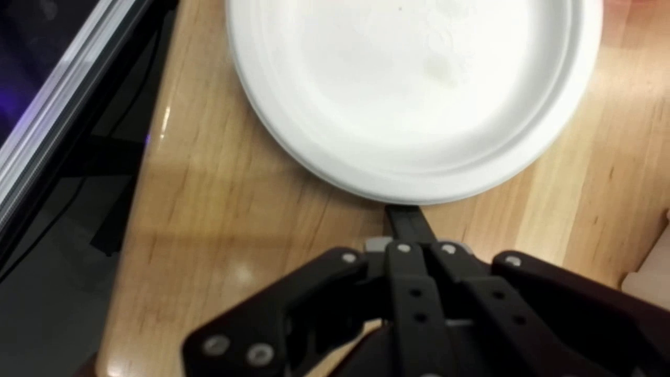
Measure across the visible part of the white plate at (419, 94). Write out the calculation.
Real size ≈ 13.8 cm
Edge pixels: (249, 102), (579, 102)
Size in the image = 579 - 249 = 330 px
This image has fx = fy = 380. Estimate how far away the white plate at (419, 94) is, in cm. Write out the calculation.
Depth = focal length · real size / size in the image = 380 · 13.8 / 330 = 15.9 cm
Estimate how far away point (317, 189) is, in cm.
17.6
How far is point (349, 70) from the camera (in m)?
0.169
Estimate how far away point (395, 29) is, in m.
0.171
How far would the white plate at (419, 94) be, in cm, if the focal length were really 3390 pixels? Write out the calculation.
Depth = focal length · real size / size in the image = 3390 · 13.8 / 330 = 141.8 cm
